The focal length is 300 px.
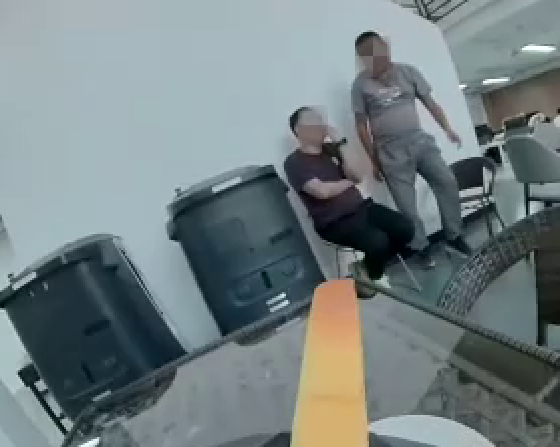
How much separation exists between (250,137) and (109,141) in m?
0.88

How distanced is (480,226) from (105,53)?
10.883 feet

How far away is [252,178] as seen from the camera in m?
1.35

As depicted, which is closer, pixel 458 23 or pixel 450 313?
pixel 450 313

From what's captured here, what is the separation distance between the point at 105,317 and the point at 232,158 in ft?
4.06

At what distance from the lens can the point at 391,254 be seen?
5.251 feet

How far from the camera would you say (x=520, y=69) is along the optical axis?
5.61 m

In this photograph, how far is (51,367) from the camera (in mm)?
1059

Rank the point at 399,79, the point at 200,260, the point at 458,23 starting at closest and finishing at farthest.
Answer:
the point at 200,260 < the point at 399,79 < the point at 458,23

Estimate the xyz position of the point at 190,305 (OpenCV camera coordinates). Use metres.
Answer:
(-0.570, 0.494, 1.856)

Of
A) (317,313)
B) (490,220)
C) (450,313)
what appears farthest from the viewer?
(490,220)

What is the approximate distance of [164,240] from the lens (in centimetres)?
186.7

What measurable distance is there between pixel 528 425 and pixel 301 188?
172.9 centimetres

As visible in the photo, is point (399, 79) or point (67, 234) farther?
point (399, 79)

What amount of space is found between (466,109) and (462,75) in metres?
4.61

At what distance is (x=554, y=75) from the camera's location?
5.25m

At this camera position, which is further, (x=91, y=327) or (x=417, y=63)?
(x=417, y=63)

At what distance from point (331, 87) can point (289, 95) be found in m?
0.35

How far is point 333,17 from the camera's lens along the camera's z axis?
90.38 inches

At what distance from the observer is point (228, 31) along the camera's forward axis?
2051 millimetres

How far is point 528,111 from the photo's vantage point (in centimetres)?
607.0

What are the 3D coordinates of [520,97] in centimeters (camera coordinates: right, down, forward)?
(576.3, -343.1, 615.8)

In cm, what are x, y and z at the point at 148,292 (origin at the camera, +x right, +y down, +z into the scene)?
(-66.5, 32.7, 146.7)
